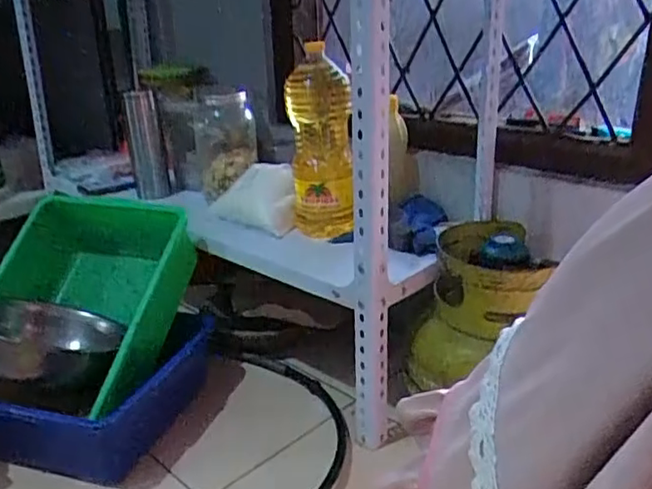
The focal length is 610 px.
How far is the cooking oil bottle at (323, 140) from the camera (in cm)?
93.7
